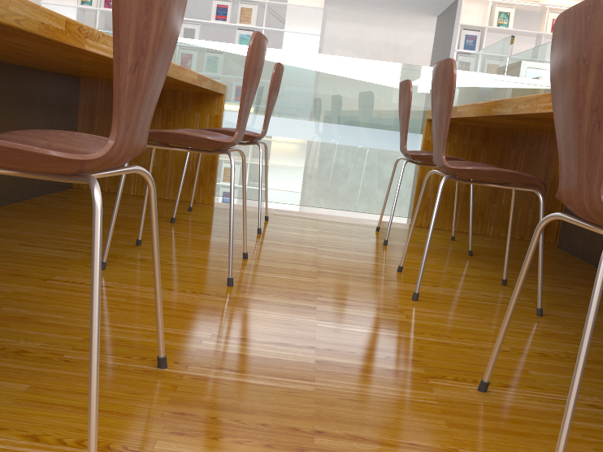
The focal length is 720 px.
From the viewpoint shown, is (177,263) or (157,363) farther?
(177,263)

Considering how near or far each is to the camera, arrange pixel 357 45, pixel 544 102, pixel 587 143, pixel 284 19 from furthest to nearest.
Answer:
pixel 357 45 → pixel 284 19 → pixel 544 102 → pixel 587 143

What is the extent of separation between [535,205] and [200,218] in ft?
5.81

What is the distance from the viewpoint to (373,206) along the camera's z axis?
385 cm

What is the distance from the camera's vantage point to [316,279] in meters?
2.21

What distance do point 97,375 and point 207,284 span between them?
1.08 m

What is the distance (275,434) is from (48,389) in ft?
1.22

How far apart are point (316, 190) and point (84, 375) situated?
268 centimetres

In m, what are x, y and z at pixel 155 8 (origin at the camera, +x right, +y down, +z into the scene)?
(-0.19, -0.28, 0.95)

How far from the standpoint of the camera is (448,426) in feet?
3.92

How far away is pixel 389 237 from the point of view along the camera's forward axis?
3.29 meters

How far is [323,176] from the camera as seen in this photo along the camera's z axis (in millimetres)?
3807

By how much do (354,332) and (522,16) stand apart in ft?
32.7

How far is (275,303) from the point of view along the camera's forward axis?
1855mm

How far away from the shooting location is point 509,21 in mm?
9363

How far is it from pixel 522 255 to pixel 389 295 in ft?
4.41

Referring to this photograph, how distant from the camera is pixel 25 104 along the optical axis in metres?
2.96

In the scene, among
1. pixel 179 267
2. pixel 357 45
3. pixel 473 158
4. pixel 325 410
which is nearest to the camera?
pixel 325 410

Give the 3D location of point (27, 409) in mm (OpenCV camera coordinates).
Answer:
(-408, 272, 1054)

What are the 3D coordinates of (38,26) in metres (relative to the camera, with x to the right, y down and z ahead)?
(-0.44, -0.34, 1.21)

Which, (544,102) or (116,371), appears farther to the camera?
(544,102)

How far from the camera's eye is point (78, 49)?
145cm

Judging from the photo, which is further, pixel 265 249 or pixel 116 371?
pixel 265 249
